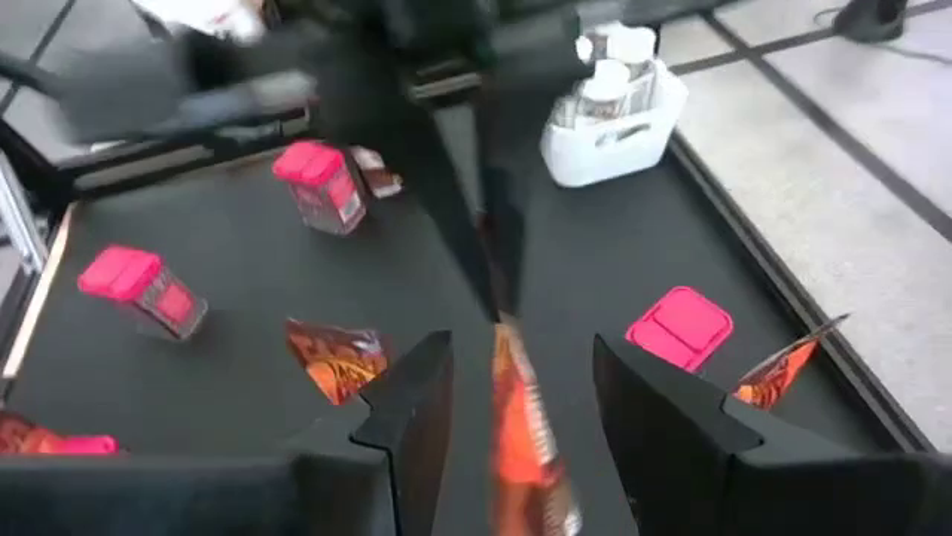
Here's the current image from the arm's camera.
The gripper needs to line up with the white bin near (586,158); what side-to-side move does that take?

9.9 centimeters to the right.

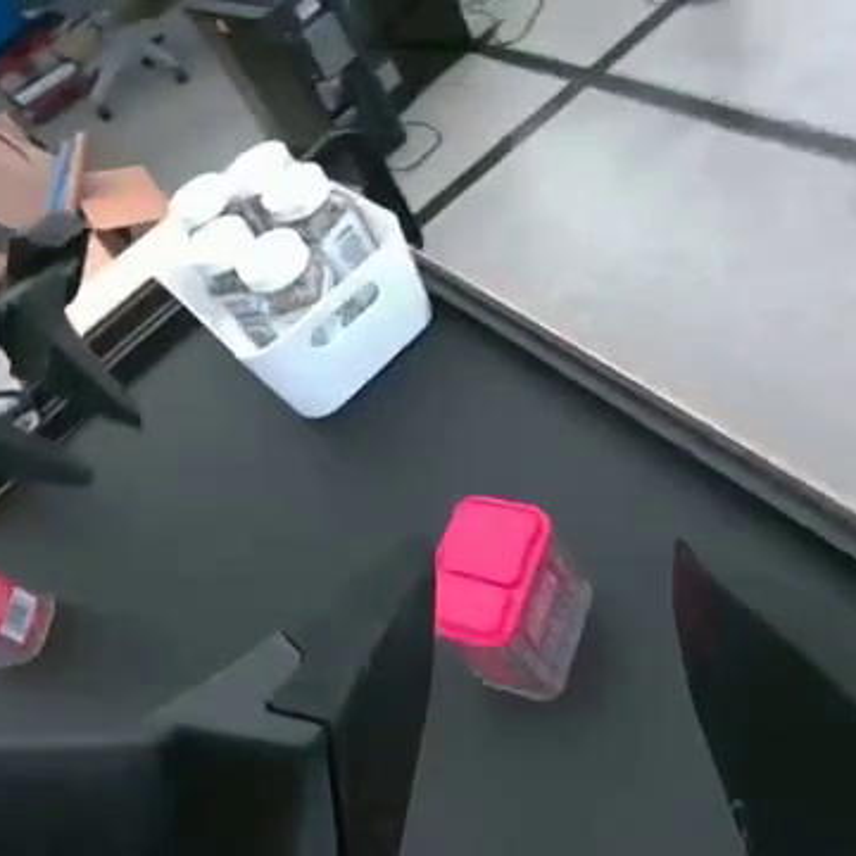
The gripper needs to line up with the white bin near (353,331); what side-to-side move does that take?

10.1 centimeters to the left.

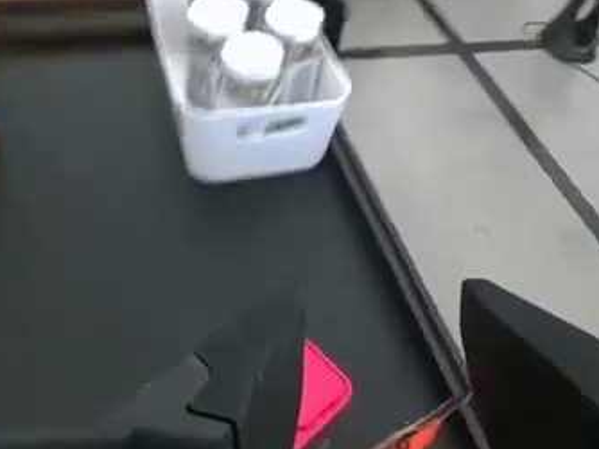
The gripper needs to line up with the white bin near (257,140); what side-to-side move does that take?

6.7 centimeters to the left.

